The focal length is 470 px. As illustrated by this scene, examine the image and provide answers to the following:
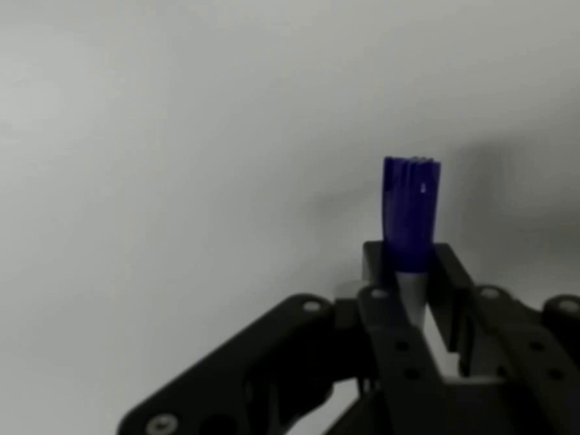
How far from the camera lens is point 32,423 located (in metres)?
0.27

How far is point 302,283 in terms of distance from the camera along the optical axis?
0.722ft

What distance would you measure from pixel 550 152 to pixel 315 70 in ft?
0.33

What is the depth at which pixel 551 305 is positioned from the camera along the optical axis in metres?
0.12

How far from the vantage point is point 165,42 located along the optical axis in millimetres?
195

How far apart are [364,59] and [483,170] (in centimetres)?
6.7

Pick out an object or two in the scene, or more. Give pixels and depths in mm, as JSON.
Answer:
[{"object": "pen", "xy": [412, 207], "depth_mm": 150}]

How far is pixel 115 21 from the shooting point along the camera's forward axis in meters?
0.20

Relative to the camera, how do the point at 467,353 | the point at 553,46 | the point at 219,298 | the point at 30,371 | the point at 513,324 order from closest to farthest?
the point at 513,324, the point at 467,353, the point at 553,46, the point at 219,298, the point at 30,371

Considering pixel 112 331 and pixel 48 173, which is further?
pixel 112 331

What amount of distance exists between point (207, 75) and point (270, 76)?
2.6cm

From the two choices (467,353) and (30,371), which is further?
(30,371)

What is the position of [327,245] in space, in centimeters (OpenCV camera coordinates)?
(1.7, 1.2, 21.2)

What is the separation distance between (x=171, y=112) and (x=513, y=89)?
13.9 centimetres

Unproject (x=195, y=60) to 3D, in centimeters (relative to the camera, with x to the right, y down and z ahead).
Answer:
(-3.8, -6.3, 19.5)

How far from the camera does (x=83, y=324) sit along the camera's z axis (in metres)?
0.24

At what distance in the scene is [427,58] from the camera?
0.18 metres

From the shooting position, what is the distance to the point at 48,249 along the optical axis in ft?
0.77
